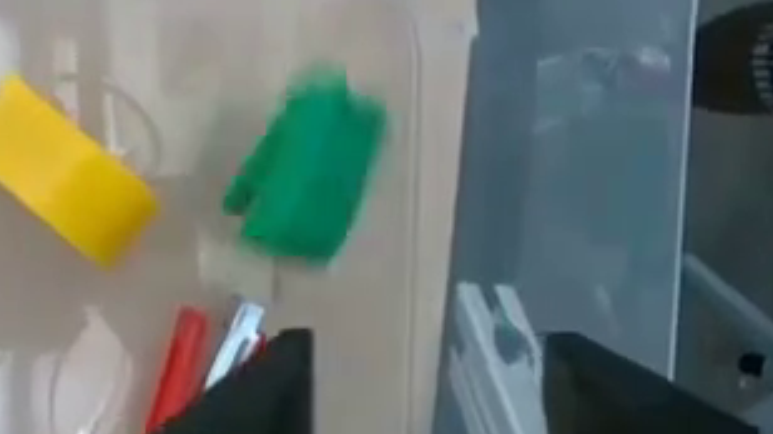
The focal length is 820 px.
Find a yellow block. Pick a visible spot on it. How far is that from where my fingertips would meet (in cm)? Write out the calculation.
Where the fingertips would meet: at (428, 375), depth ~ 11.0 cm
Yellow block: at (21, 139), depth ~ 15.3 cm
Forward = object depth - fingertip depth = 15.3 - 11.0 = 4.3 cm
Right of the fingertips ~ -7.3 cm
Down from the fingertips ~ -3.7 cm
Total distance = sqrt(forward**2 + right**2 + down**2) = sqrt(4.3**2 + (-7.3)**2 + (-3.7)**2) = 9.2 cm
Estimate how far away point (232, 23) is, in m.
0.189
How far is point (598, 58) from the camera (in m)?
0.163
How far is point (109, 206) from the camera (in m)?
0.155
